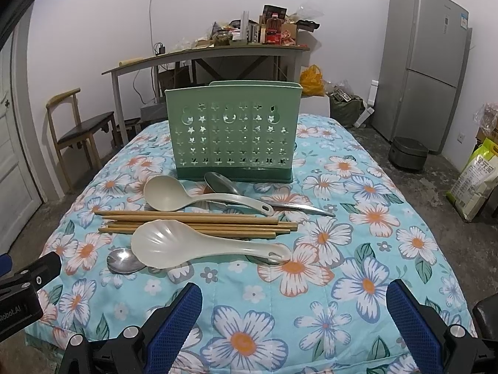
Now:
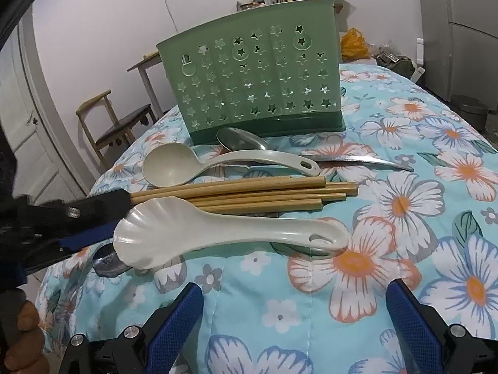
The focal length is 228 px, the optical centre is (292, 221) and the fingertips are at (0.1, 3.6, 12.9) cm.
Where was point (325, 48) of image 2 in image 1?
[289, 125]
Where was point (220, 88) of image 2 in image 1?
[208, 139]
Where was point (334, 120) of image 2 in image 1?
[285, 174]
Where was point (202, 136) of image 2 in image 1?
[186, 172]
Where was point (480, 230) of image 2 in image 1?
[374, 254]
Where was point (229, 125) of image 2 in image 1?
[210, 169]
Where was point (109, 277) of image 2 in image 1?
[124, 274]
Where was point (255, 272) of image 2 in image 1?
[238, 271]
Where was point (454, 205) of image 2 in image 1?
[358, 239]
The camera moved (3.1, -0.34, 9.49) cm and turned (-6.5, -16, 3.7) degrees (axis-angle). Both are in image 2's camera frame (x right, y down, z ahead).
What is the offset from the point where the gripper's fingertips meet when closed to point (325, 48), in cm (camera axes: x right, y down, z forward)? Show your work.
Same point in image 1: (289, 125)
Lens distortion: too large to triangulate
Depth by eye ≈ 16.0 cm
Right of the camera ≈ 3.0 cm
Down from the camera ≈ -15.6 cm
Offset = (right, down, depth) − fingertips = (3.0, -15.6, 16.0) − (0.1, 3.6, 12.9) = (2.9, -19.2, 3.1) cm
Between the fingers? no
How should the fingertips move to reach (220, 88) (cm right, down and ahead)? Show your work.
Same point in image 1: (208, 139)
Lens distortion: significant, but it mostly cancels in the depth
Without the rotation = (208, 139) rotated by (6.5, 16, -3.7) degrees = (267, 118)
Parallax in x = 267 − 220 = 47 px
Pixels from centre = 267 − 292 = -25 px
Depth = (focal length × move right − pixels from centre × move ahead) ÷ parallax = (228 × 3.1 − (-25) × 9.49) ÷ 47 = (706.8 − (-237.25)) ÷ 47 = 944.05 ÷ 47 = 20.1 cm
Right of the camera ≈ -7.6 cm
Down from the camera ≈ -14.0 cm
Offset = (right, down, depth) − fingertips = (-7.6, -14.0, 20.1) − (0.1, 3.6, 12.9) = (-7.7, -17.6, 7.2) cm
Between the fingers? no
